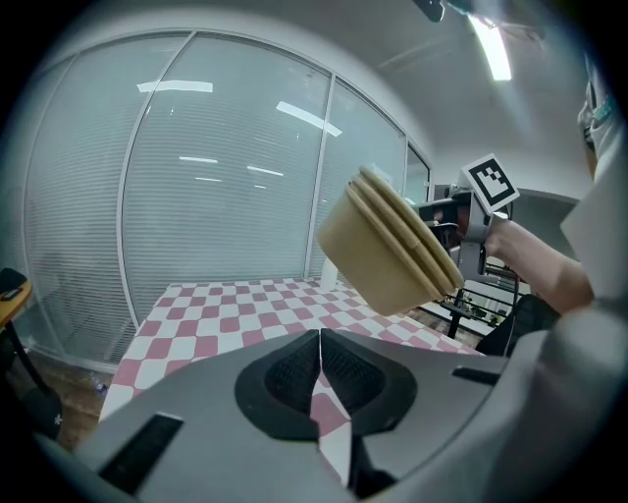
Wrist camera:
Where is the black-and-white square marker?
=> It is attached to the device next to the person's hand and wrist.
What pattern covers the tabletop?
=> A pink and white checked pattern
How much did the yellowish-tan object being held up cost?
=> The photo doesn't show its price, so I can't tell.
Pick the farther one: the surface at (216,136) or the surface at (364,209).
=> I'd go with the surface at (216,136).
